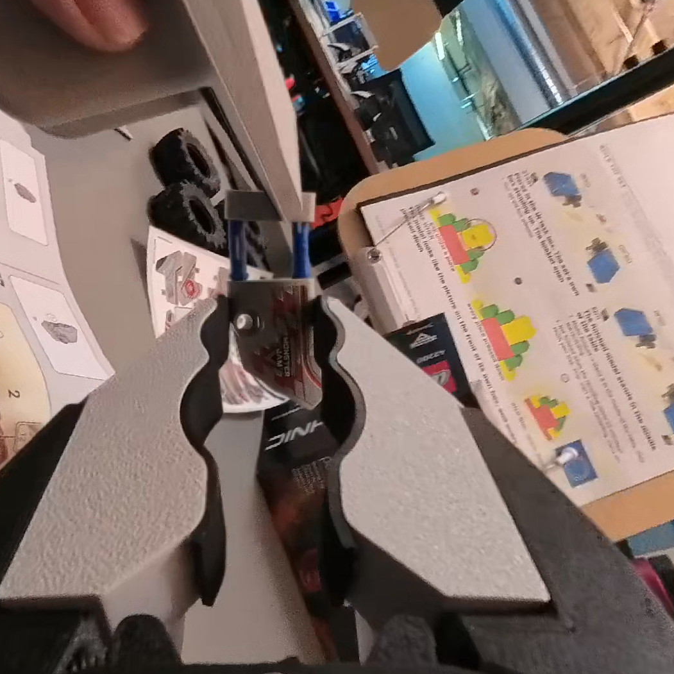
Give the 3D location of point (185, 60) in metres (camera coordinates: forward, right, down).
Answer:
(0.110, -0.034, -0.060)

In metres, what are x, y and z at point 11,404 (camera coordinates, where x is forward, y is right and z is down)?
(0.151, -0.103, 0.021)

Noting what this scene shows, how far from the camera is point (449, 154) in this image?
47.8cm

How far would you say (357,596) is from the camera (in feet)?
0.24

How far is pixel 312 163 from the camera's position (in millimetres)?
2277

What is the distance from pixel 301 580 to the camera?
0.31m

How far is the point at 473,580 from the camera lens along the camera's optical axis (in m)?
0.07

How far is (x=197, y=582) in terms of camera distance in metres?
0.07

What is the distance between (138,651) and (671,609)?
1.828 feet

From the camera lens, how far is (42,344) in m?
0.18

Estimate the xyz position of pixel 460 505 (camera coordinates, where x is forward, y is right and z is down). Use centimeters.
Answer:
(7.7, 1.7, 2.4)

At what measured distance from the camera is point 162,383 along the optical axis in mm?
94

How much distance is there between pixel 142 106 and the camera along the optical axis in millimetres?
139
